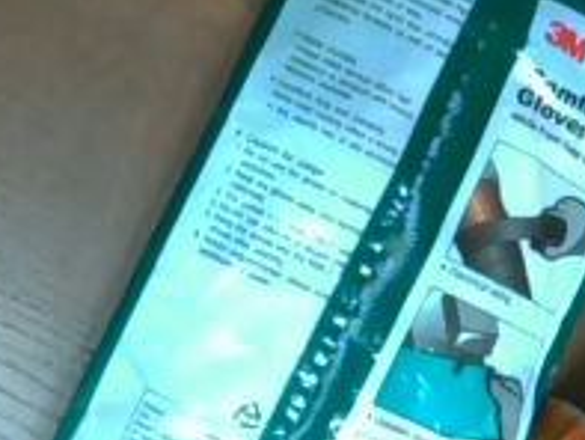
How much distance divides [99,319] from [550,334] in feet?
0.477

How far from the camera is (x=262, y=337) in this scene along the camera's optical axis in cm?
28.4

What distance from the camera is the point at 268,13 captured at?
28.4 cm

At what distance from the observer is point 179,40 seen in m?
0.318

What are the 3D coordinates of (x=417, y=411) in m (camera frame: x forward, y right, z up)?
(0.290, 0.037, -0.055)

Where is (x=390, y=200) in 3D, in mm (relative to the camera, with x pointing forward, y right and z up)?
(282, 29, 6)

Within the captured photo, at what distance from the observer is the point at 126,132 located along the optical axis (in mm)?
319

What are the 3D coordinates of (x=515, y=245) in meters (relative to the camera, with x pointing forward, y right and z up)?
(0.291, 0.067, -0.007)

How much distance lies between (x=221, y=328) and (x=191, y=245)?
25 millimetres

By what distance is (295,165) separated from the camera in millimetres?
281

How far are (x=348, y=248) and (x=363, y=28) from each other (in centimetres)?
6.4

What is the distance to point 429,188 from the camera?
0.283 m

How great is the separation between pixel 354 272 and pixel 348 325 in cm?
1.6

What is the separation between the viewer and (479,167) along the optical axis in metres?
0.285

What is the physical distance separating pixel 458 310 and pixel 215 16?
0.407ft

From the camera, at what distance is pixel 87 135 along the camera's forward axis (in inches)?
12.50

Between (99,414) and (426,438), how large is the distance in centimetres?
9.6

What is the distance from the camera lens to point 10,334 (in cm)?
32.1
